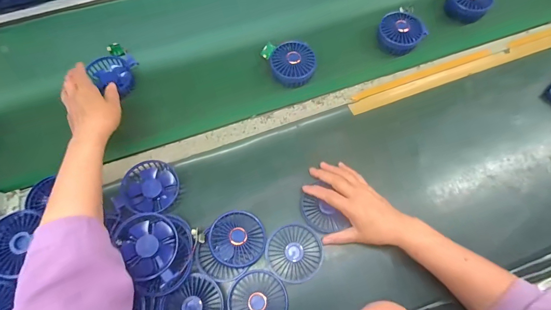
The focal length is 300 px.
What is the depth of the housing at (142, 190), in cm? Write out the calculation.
Edges: (119, 187), (179, 186)
Physical size ≈ 9.8 cm
Size in pixels = sqrt((179 - 119)^2 + (187 - 186)^2) = 60 px
Distance = focal length * physical size / size in pixels = 300 * 9.8 / 60 = 49.0 cm
